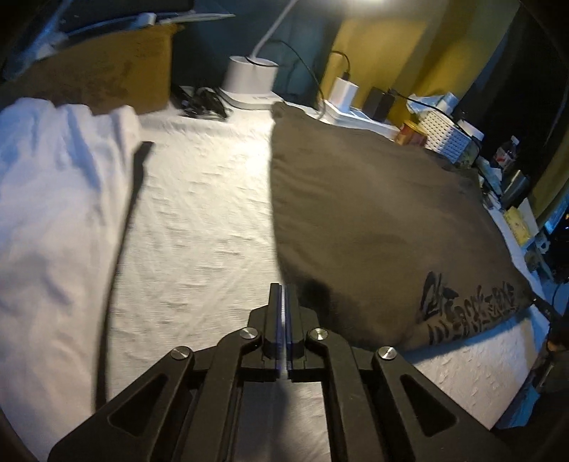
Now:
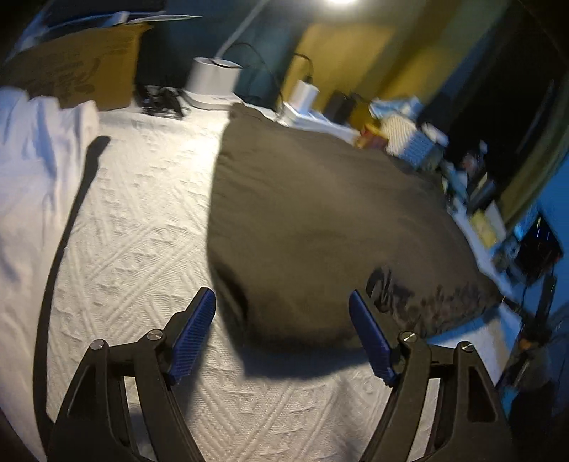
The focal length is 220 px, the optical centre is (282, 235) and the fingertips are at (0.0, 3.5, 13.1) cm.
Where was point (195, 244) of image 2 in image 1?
[263, 255]
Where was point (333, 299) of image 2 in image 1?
[396, 302]
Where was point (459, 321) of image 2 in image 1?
[495, 321]
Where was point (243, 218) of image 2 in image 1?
[309, 225]
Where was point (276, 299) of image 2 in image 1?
[349, 304]
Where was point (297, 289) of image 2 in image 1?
[365, 294]
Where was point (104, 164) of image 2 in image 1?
[151, 171]
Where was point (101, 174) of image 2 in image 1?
[150, 183]
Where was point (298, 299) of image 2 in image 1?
[368, 304]
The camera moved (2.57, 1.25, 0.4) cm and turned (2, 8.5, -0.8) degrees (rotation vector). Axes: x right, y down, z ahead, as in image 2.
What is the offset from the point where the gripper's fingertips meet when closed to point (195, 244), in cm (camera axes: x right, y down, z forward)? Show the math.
In image 1: (263, 255)
Lens distortion: too large to triangulate
Depth by eye ≈ 14.6 cm
Right of the camera ≈ -6.2 cm
Down from the camera ≈ 0.6 cm
From the fingertips = (right, down, depth) - fingertips = (-6.2, 0.6, 14.6) - (0.0, 3.5, 13.1) = (-6.2, -2.9, 1.5) cm
Is that point where the fingertips would close? no
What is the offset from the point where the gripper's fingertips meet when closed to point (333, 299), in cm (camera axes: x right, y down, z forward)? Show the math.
In image 1: (396, 302)
Lens distortion: too large to triangulate
Depth by eye ≈ 14.9 cm
Right of the camera ≈ 3.6 cm
Down from the camera ≈ 4.5 cm
From the fingertips = (right, down, depth) - fingertips = (3.6, 4.5, 14.9) - (0.0, 3.5, 13.1) = (3.6, 1.0, 1.8) cm
Is that point where the fingertips would close? maybe
